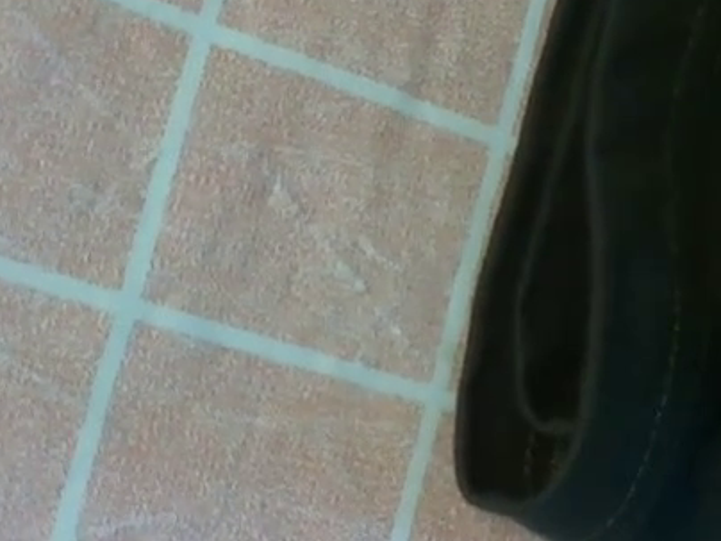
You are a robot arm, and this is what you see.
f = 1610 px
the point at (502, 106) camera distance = 23.9 centimeters.
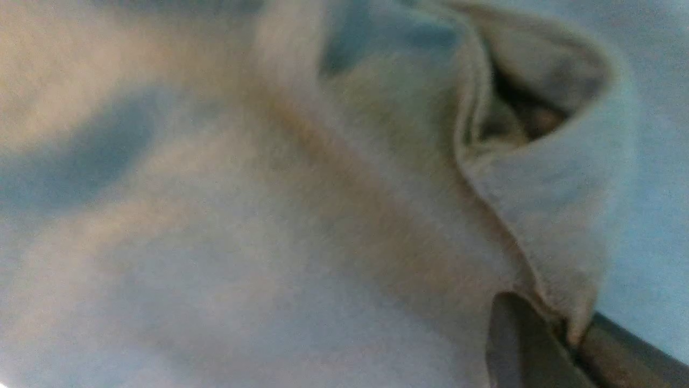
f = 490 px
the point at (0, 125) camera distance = 13.9 centimeters.
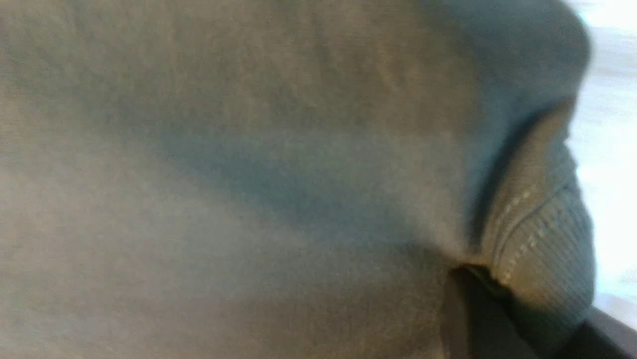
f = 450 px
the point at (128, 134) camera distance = 11.6 centimeters.
